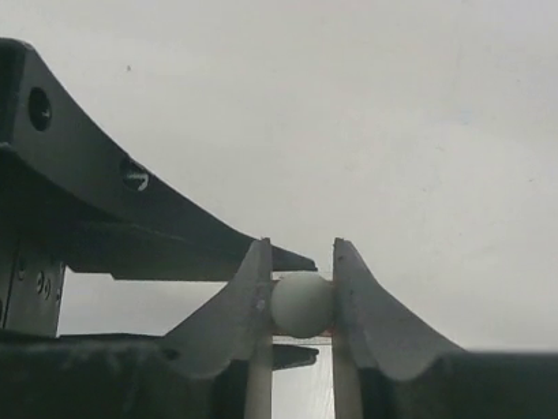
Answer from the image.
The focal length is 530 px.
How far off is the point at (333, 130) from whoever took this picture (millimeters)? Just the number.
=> 479
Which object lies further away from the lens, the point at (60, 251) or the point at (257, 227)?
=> point at (257, 227)
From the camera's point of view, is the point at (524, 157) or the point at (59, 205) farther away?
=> point at (524, 157)
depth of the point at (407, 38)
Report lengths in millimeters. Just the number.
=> 506
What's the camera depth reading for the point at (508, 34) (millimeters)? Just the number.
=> 507
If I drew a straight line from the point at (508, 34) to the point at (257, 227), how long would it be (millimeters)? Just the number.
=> 313
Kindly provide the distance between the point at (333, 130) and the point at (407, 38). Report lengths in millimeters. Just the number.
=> 124
